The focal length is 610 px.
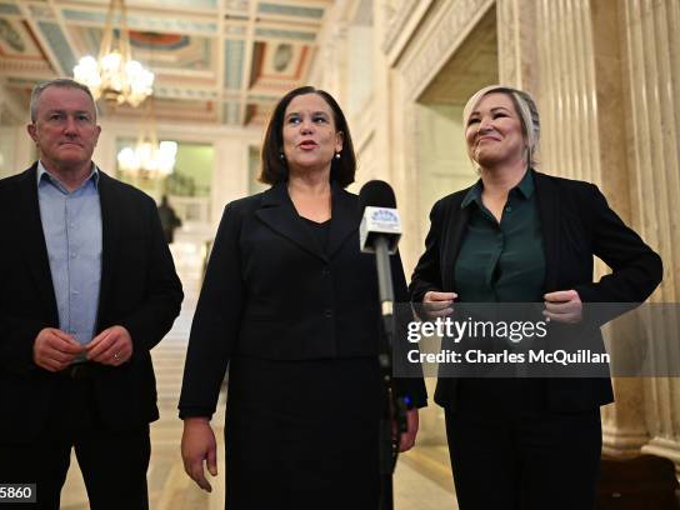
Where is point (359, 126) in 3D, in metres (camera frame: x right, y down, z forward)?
(0.27, -1.81, 8.61)

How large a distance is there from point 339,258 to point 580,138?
2155 millimetres

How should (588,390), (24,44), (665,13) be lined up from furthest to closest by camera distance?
1. (24,44)
2. (665,13)
3. (588,390)

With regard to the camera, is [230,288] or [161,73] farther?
[161,73]

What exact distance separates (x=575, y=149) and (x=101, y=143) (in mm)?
14196

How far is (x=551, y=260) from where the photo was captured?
1.45 metres

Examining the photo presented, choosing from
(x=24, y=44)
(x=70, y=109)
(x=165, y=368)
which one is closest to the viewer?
(x=70, y=109)

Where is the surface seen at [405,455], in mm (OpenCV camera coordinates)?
(529, 1621, 4922)

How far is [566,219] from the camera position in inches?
59.0

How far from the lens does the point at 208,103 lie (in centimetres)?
1467

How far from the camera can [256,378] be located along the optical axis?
4.84ft

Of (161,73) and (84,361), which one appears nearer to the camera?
(84,361)

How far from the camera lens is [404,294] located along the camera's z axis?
1.65 meters

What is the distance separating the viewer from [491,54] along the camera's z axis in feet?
16.9

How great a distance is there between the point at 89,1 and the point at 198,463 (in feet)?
31.6

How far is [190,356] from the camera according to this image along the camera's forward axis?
151 cm

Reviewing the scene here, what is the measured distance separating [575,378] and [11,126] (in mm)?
15075

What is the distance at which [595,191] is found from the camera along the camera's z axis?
155 centimetres

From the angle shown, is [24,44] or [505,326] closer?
[505,326]

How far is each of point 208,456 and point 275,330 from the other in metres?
0.34

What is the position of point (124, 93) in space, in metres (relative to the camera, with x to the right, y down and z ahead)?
(-2.81, -2.11, 7.84)

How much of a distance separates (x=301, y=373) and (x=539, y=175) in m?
0.79

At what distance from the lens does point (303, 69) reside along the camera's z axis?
12.3 m
